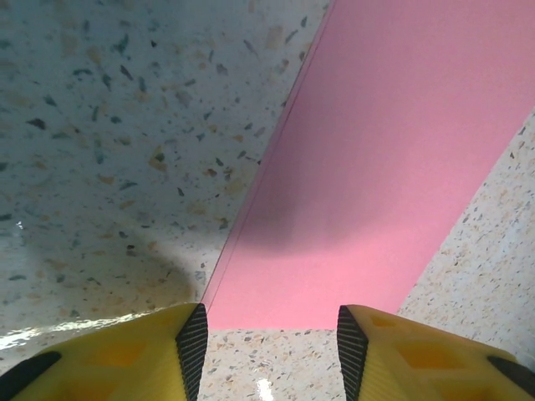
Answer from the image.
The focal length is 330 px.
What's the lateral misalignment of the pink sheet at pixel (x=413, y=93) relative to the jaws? right by 40 mm
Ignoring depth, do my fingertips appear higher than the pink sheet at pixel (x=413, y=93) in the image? nope
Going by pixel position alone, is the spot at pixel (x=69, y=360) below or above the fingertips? below
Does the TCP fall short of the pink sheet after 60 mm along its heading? nope
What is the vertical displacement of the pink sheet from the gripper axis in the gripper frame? up by 58 mm
